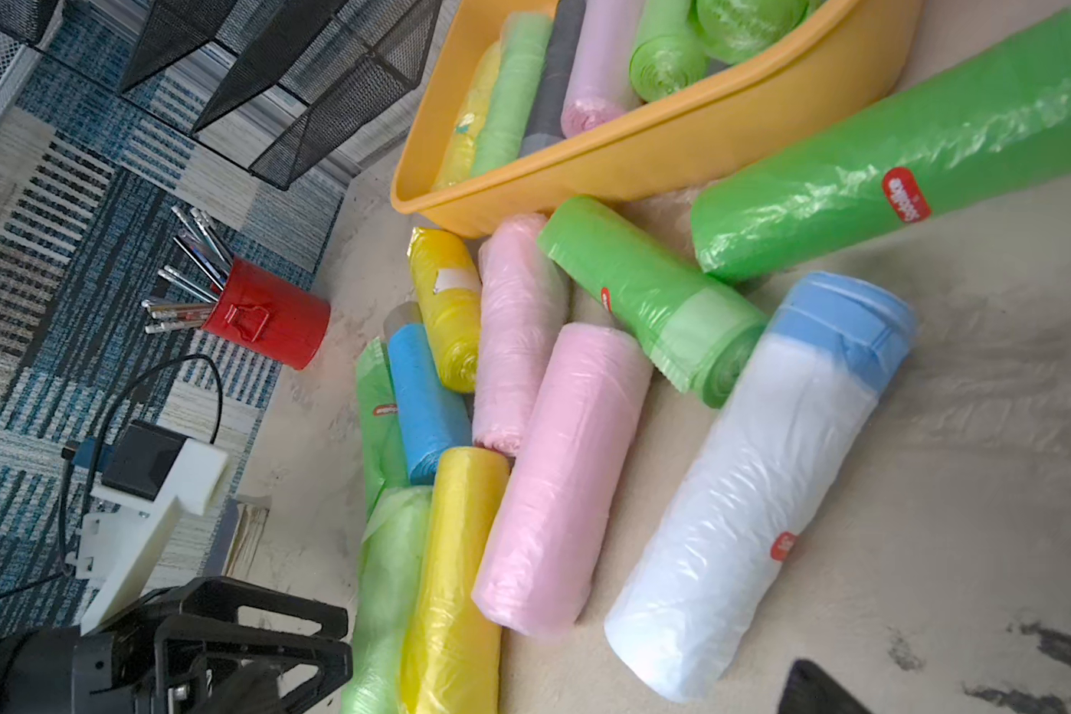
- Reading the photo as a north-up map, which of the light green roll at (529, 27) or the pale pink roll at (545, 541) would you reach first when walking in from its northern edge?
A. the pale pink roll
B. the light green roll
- B
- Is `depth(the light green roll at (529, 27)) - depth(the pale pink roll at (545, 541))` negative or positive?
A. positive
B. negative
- A
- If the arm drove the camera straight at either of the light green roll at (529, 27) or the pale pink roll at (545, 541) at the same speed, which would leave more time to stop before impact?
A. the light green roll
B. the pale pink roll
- A
